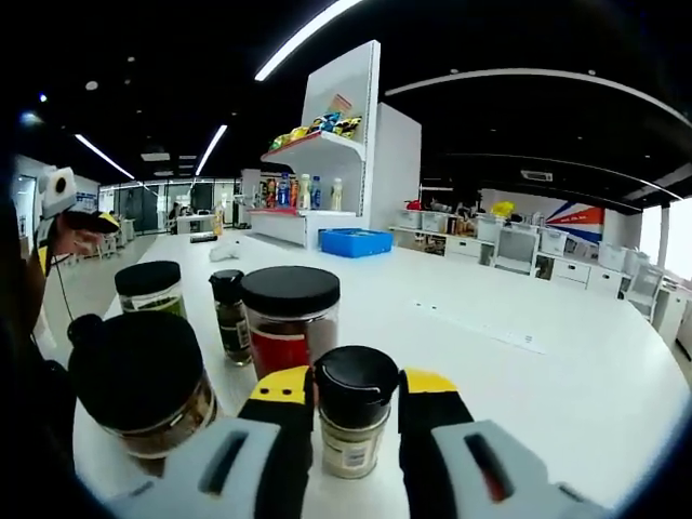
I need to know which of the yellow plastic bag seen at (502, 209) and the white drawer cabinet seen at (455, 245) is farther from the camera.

white drawer cabinet

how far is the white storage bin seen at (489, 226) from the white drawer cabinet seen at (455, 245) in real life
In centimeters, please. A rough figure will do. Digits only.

42

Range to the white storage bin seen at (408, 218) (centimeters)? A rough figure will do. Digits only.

273

